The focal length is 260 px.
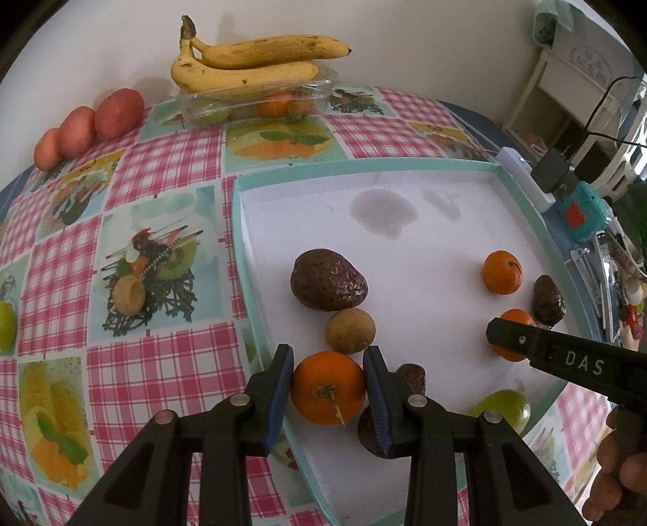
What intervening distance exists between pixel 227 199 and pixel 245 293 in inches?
3.81

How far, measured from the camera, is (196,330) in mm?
134

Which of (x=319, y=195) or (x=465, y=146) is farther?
(x=465, y=146)

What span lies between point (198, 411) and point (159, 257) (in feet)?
0.350

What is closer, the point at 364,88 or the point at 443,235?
the point at 443,235

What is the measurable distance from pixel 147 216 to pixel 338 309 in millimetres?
164

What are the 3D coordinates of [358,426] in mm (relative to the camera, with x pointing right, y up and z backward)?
(17, -79, -106)

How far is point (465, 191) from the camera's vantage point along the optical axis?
22.9cm

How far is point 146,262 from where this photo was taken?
0.496 feet

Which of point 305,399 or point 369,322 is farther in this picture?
point 369,322

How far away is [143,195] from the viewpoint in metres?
0.175

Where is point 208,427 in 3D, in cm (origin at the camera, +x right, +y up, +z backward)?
(-3.4, -4.7, -5.8)

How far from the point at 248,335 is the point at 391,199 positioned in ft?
0.492

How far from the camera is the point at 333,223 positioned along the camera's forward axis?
18.0 cm

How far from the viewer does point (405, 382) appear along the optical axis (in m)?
0.085

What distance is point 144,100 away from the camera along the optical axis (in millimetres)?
265

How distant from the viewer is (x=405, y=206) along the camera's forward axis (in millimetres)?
200

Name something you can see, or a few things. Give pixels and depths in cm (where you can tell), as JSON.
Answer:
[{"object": "brown avocado", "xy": [327, 280], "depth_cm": 13.0}, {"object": "orange tangerine", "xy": [327, 393], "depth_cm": 9.6}, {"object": "small tan round fruit", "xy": [350, 330], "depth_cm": 12.3}, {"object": "clear box", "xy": [254, 103]}]
